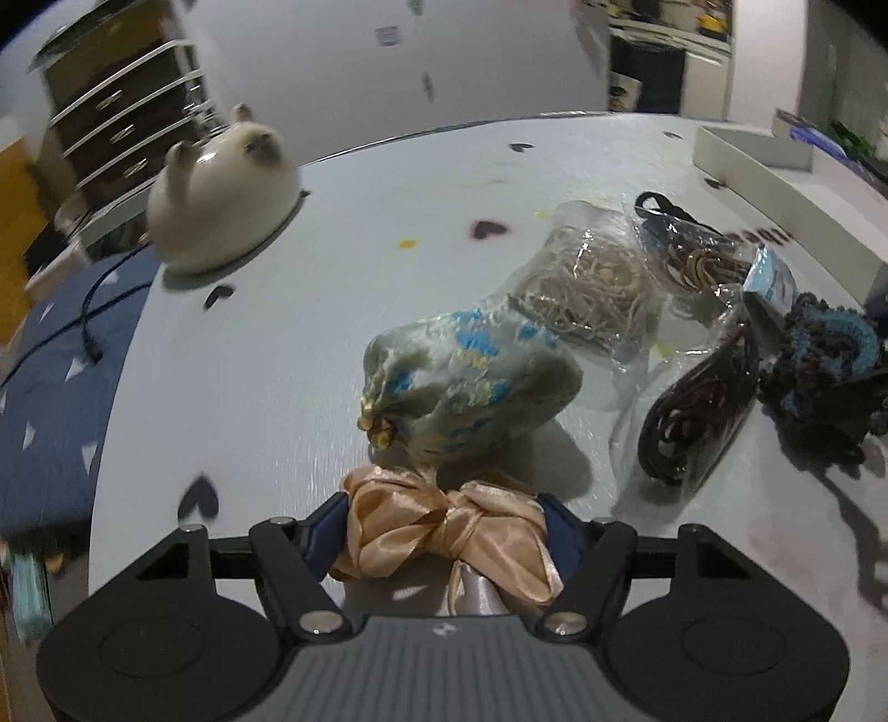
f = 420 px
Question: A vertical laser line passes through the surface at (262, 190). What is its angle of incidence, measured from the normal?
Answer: 84°

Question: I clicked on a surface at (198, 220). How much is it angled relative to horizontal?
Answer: 82°

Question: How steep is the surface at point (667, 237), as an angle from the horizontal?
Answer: 20°

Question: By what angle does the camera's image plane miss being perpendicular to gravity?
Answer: 42°

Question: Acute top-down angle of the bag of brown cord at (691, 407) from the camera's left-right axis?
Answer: 40°

